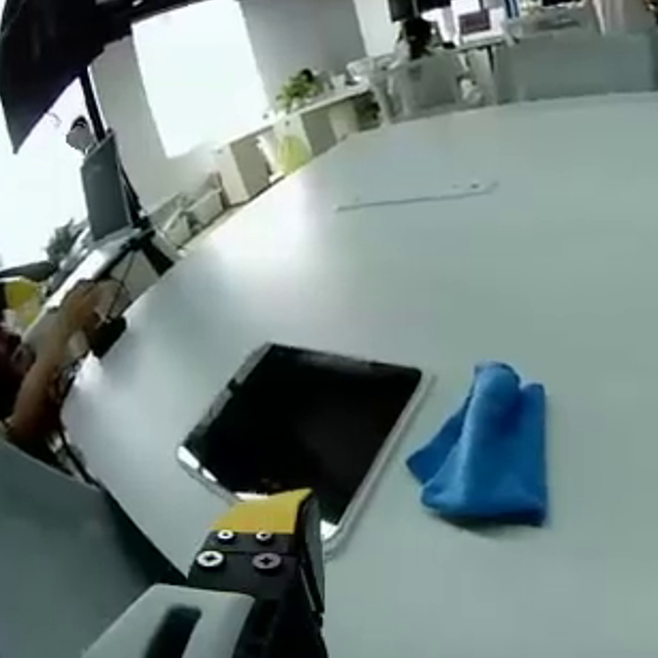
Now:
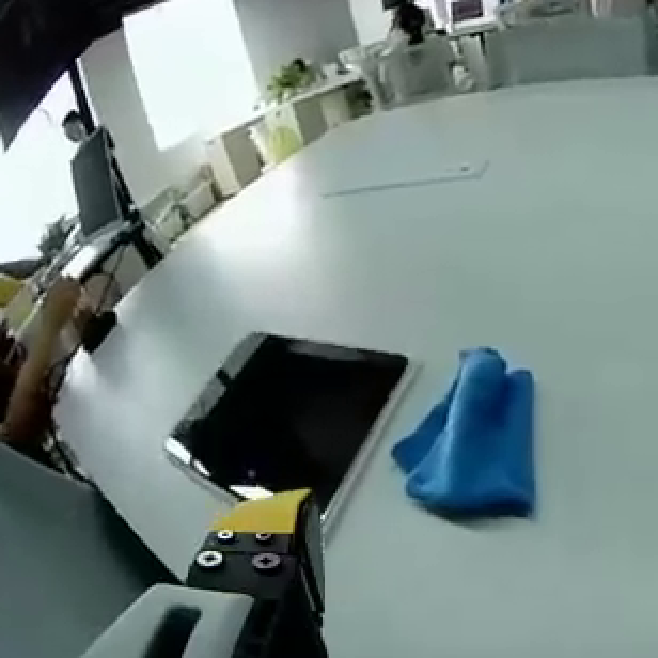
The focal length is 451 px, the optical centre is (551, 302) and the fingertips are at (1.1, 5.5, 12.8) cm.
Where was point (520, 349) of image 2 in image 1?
[531, 362]
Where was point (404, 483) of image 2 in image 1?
[420, 493]
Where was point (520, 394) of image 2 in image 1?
[532, 407]
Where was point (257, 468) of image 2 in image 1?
[272, 478]
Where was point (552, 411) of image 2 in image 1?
[563, 423]
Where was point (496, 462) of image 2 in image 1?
[511, 472]
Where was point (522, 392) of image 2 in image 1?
[534, 405]
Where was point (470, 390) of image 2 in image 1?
[484, 404]
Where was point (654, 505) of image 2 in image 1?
out of view
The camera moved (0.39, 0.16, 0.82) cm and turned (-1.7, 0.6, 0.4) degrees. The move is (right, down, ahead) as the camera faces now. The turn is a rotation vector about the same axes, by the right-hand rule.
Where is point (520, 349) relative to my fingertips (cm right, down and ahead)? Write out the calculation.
Match in image 1: (531, 362)
Lens distortion: small
Without the rotation = (531, 362) rotated by (1.7, -0.6, -0.4) degrees = (527, 349)
Disparity in x = 527 - 520 = 7 px, too small to triangulate
Depth by eye ~ 31.7 cm
Right of the camera = (x - centre x) * depth / focal length = (520 - 551) * 31.7 / 451 = -2.2 cm
Down from the camera = (y - centre y) * depth / focal length = (349 - 302) * 31.7 / 451 = 3.3 cm
From the fingertips = (right, down, depth) - fingertips = (-2.2, 3.3, 31.7) - (1.1, 5.5, 12.8) = (-3.3, -2.2, 18.9) cm
Between the fingers? no
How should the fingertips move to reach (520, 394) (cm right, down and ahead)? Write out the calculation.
Match in image 1: (532, 407)
Lens distortion: small
Without the rotation = (532, 407) rotated by (1.7, -0.6, -0.4) degrees = (528, 393)
Disparity in x = 528 - 520 = 8 px, too small to triangulate
Depth by eye ~ 27.5 cm
Right of the camera = (x - centre x) * depth / focal length = (520 - 551) * 27.5 / 451 = -1.9 cm
Down from the camera = (y - centre y) * depth / focal length = (394 - 302) * 27.5 / 451 = 5.6 cm
From the fingertips = (right, down, depth) - fingertips = (-1.9, 5.6, 27.5) - (1.1, 5.5, 12.8) = (-3.0, 0.1, 14.7) cm
Between the fingers? no
